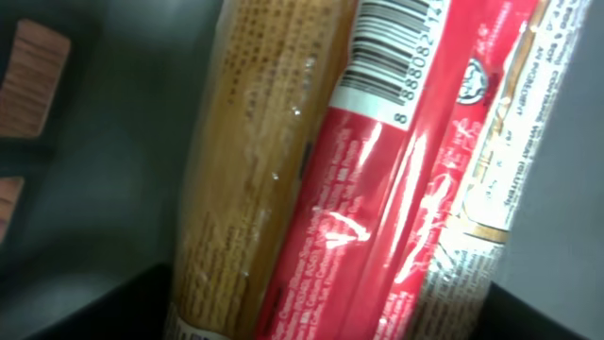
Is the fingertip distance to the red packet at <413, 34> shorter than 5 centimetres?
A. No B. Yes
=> A. No
